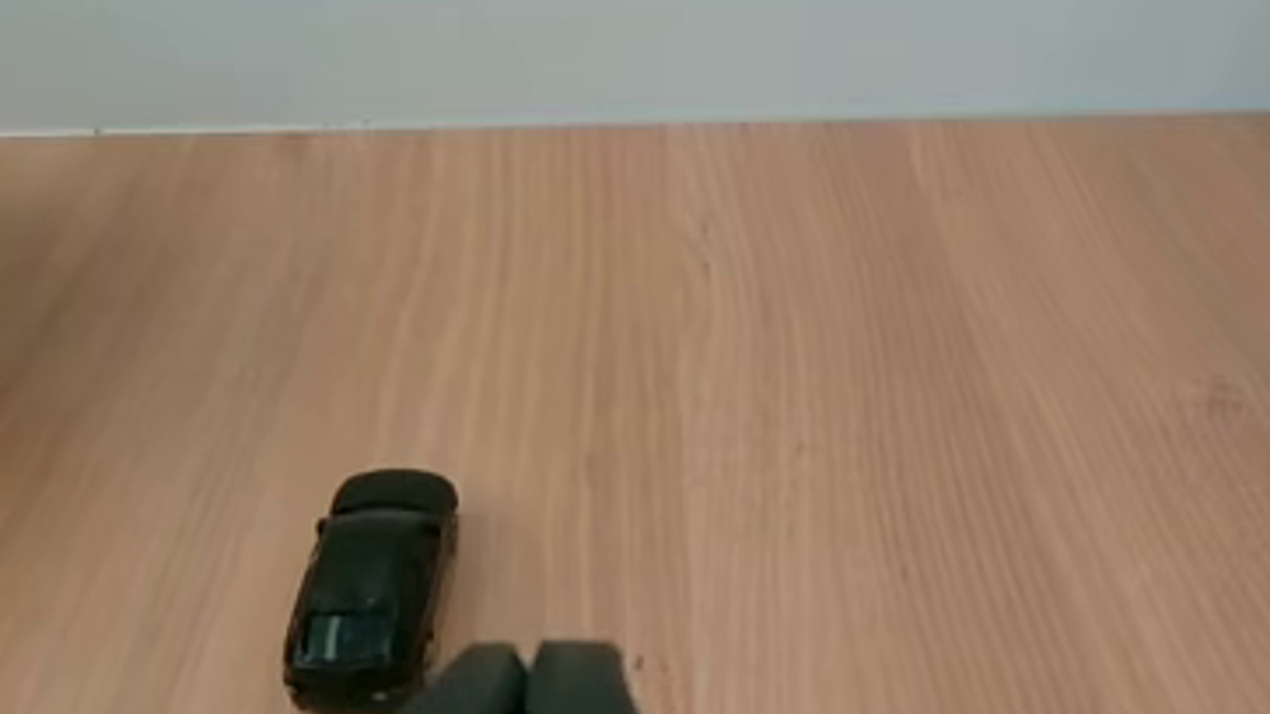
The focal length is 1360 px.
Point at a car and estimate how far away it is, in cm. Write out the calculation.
Position in the image: (369, 586)
Edges: (305, 576), (434, 609)
Span in pixels = sqrt((434 - 305)**2 + (609 - 576)**2) = 133 px
Actual span ~ 2.7 cm
Depth = focal length * actual span / span in pixels = 1360 * 2.7 / 133 = 27.6 cm
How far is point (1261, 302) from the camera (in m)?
0.391
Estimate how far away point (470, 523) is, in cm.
31.7
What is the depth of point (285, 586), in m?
0.300
